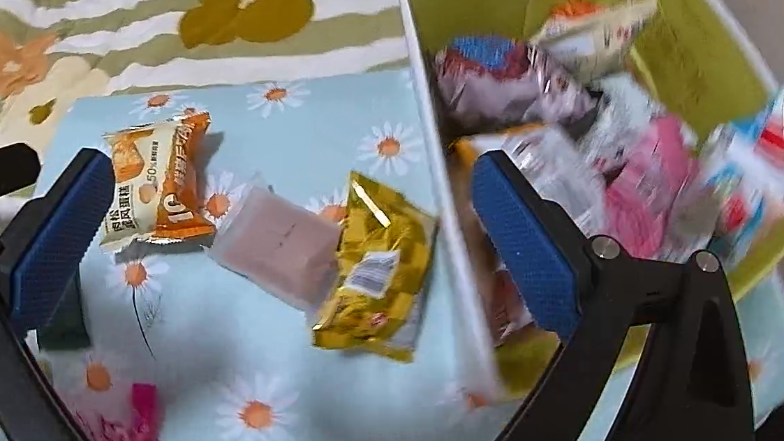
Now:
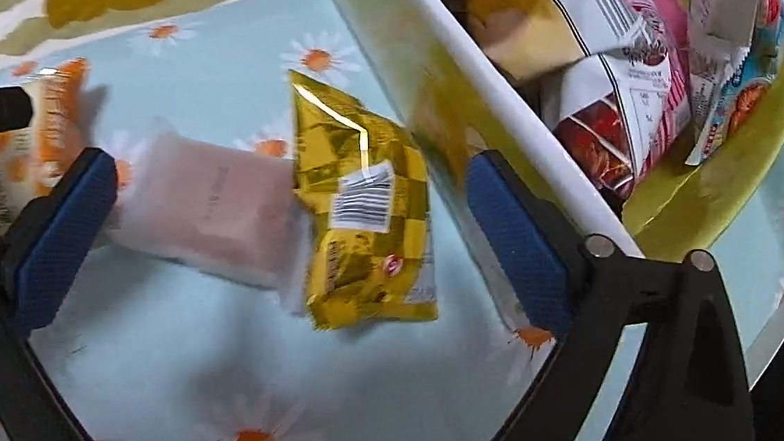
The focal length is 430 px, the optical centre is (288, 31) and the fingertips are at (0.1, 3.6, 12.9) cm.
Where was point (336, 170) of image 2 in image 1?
[364, 246]
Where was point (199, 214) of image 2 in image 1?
[267, 252]
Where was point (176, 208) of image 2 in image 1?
[253, 244]
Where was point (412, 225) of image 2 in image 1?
[403, 297]
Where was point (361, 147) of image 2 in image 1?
[383, 237]
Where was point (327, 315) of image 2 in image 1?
[324, 340]
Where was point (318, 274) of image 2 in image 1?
[327, 313]
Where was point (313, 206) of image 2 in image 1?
[340, 268]
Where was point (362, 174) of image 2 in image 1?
[378, 256]
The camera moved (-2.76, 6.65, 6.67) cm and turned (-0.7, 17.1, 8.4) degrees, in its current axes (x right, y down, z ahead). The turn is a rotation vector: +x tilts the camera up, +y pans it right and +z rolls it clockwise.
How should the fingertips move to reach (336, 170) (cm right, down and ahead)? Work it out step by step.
Same point in image 1: (364, 246)
Lens distortion: too large to triangulate
Depth by eye ~ 17.2 cm
Right of the camera ~ 2.0 cm
Down from the camera ~ 5.8 cm
From the fingertips = (right, down, depth) - fingertips = (2.0, 5.8, 17.2) - (0.1, 3.6, 12.9) = (1.9, 2.2, 4.3) cm
Between the fingers? no
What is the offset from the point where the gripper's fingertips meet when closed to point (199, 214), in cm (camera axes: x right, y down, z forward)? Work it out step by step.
Same point in image 1: (267, 252)
Lens distortion: too large to triangulate
Depth by eye ~ 19.3 cm
Right of the camera ~ -4.4 cm
Down from the camera ~ 8.9 cm
From the fingertips = (right, down, depth) - fingertips = (-4.4, 8.9, 19.3) - (0.1, 3.6, 12.9) = (-4.5, 5.3, 6.4) cm
Between the fingers? no
